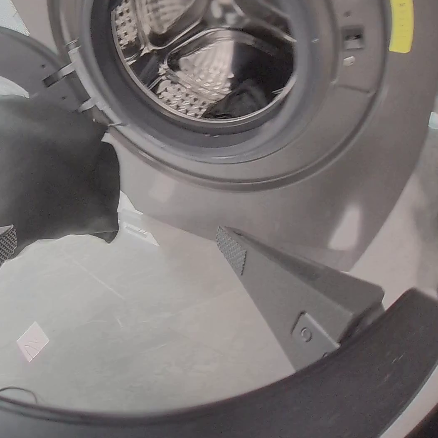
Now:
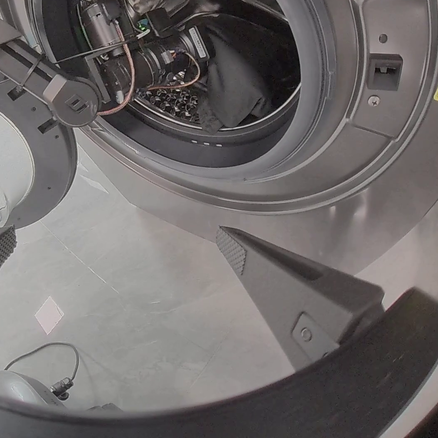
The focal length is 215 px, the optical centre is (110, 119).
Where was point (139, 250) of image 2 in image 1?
[144, 255]
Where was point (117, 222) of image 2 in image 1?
[121, 230]
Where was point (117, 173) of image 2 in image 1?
[129, 174]
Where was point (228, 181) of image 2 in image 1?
[238, 161]
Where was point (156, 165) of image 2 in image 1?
[171, 156]
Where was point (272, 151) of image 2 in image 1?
[275, 122]
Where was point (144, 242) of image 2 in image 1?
[149, 247]
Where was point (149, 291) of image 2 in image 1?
[155, 295]
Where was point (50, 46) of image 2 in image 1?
[89, 44]
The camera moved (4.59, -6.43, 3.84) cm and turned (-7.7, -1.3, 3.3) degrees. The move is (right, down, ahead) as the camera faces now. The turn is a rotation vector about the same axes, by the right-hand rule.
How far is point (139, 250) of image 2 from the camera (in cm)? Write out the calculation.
Match in image 1: (144, 255)
Lens distortion: too large to triangulate
Estimated depth: about 53.1 cm
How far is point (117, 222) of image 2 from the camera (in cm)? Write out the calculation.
Match in image 1: (121, 230)
Lens distortion: too large to triangulate
Estimated depth: about 63.8 cm
